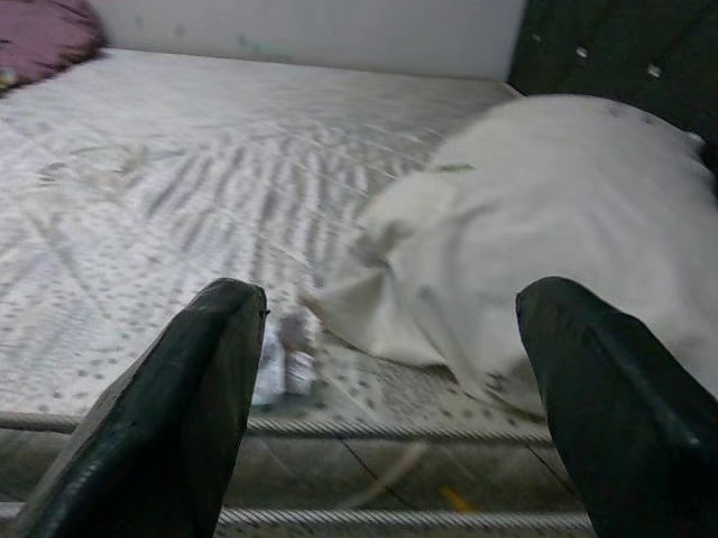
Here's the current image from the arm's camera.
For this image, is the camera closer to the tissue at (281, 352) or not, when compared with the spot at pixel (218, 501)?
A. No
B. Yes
A

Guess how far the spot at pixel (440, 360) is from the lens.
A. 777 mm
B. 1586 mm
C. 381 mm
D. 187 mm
C

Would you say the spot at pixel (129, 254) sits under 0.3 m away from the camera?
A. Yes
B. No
B

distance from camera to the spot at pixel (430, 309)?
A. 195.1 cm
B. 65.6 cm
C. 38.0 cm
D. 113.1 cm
C

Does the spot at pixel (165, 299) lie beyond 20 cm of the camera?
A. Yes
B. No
A

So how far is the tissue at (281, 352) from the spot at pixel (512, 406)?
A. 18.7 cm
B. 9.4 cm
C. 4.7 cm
A

